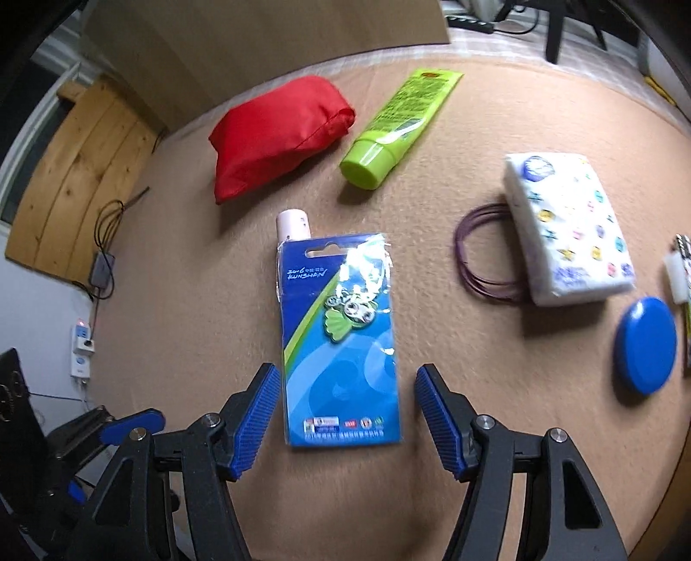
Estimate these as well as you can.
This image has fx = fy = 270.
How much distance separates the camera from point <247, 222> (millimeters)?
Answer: 202mm
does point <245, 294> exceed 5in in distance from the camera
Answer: Yes
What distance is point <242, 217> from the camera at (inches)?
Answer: 8.2in
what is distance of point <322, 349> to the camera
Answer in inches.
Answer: 5.1in
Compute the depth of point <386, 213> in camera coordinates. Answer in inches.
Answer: 6.0in
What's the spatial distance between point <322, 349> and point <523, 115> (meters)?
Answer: 0.214m
